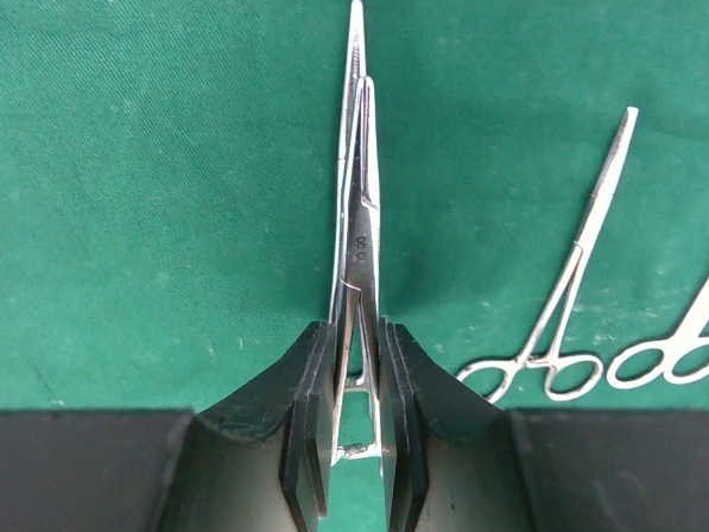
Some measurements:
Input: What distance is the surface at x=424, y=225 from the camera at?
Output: 0.137 meters
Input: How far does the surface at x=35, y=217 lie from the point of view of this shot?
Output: 0.121 meters
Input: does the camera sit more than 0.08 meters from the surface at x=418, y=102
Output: yes
